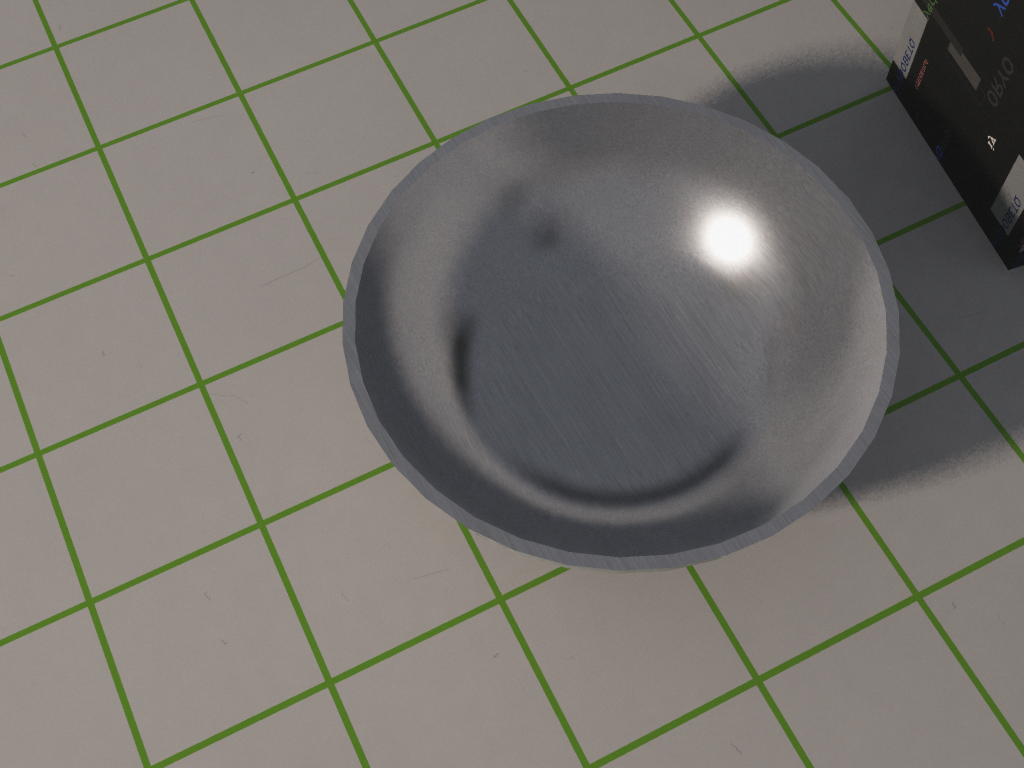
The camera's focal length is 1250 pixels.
What's the 3D distance the bowl at 621,332 to the spot at 637,761?
A) 216 millimeters
B) 59 millimeters
C) 412 millimeters
D) 113 millimeters
D)

Does the bowl at 621,332 lie beyond 630 millimeters of the camera?
A) Yes
B) No
B)

How far is the spot at 390,242 from where the picture was taken?
A) 316 millimeters
B) 538 millimeters
C) 185 millimeters
A)

depth from camera for the spot at 853,216
A) 474 millimeters
B) 308 millimeters
B)

The spot at 858,197 is how far from the camera?
A) 256 millimeters
B) 180 millimeters
C) 363 millimeters
D) 127 millimeters
C)

Depth reading at the spot at 993,13?
A) 319 millimeters
B) 630 millimeters
A)

